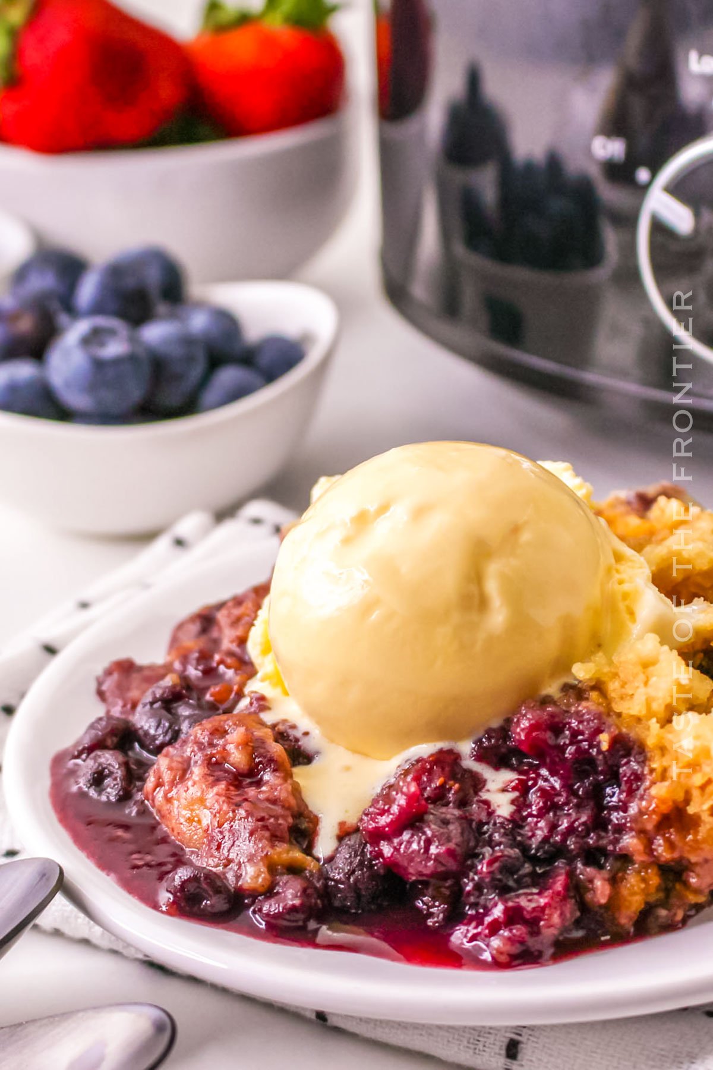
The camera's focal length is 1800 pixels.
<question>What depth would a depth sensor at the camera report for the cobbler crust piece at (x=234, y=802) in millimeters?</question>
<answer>approximately 266 millimeters</answer>
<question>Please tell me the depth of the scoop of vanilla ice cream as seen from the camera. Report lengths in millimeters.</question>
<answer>approximately 269 millimeters</answer>
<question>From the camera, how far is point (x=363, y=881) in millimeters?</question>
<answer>approximately 258 millimeters</answer>
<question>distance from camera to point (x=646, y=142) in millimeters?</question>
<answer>approximately 329 millimeters</answer>
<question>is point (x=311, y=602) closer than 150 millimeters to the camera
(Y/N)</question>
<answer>N</answer>
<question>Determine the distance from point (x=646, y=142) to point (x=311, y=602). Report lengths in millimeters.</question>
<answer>approximately 115 millimeters</answer>
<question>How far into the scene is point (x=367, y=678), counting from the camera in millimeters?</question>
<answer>approximately 272 millimeters</answer>
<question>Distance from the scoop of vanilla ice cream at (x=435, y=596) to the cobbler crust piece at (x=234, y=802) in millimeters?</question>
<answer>approximately 43 millimeters</answer>
